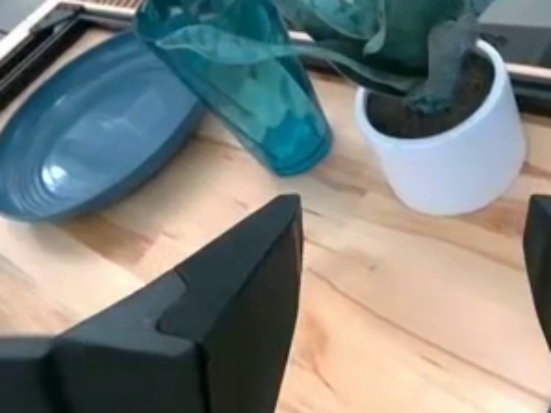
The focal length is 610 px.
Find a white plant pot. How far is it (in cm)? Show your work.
Pixel: (453, 169)
Edge pixels: (381, 164), (516, 109)
Apparent size = sqrt((516 - 381)^2 + (164 - 109)^2) = 146 px
True size: about 9.1 cm
Depth = focal length * true size / apparent size = 610 * 9.1 / 146 = 38.0 cm
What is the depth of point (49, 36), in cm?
80.6
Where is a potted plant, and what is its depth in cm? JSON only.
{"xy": [420, 26], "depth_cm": 28.2}
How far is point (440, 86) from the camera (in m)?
0.339
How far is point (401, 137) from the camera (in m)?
0.366
